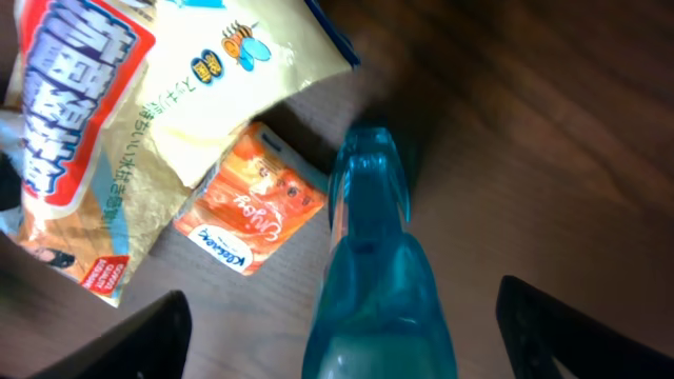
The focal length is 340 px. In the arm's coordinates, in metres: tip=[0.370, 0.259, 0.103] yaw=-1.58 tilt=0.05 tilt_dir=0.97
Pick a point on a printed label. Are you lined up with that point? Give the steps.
Printed label: at (209, 236)
Where the gripper would land: (343, 173)
Gap right in the image ≈ -0.072 m
Gap up in the image ≈ -0.028 m
Image right, in the arm's axes = (cos(yaw), sin(yaw)) = (cos(-1.58), sin(-1.58)) = (-0.009, -1.000)
Image up, in the arm's axes = (-sin(yaw), cos(yaw)) = (1.000, -0.009)
Move = gap right × image right + gap up × image up = -0.072 × (-0.009, -1.000) + (-0.028) × (1.000, -0.009) = (-0.027, 0.072) m
Goal = tip + move = (0.370, 0.259) + (-0.027, 0.072) = (0.343, 0.331) m
Length of the move = √((-0.027)² + 0.072²) = 0.077 m
Lined up (within 0.02 m)? 0.077 ≥ 0.02, so no
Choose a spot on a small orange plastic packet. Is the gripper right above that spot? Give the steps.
Small orange plastic packet: at (258, 196)
Where the gripper would land: (343, 173)
Gap right in the image ≈ -0.043 m
Gap up in the image ≈ -0.002 m
Image right, in the arm's axes = (cos(yaw), sin(yaw)) = (cos(-1.58), sin(-1.58)) = (-0.009, -1.000)
Image up, in the arm's axes = (-sin(yaw), cos(yaw)) = (1.000, -0.009)
Move = gap right × image right + gap up × image up = -0.043 × (-0.009, -1.000) + (-0.002) × (1.000, -0.009) = (-0.002, 0.043) m
Goal = tip + move = (0.370, 0.259) + (-0.002, 0.043) = (0.368, 0.302) m
Length of the move = √((-0.002)² + 0.043²) = 0.043 m
Lined up (within 0.02 m)? 0.043 ≥ 0.02, so no
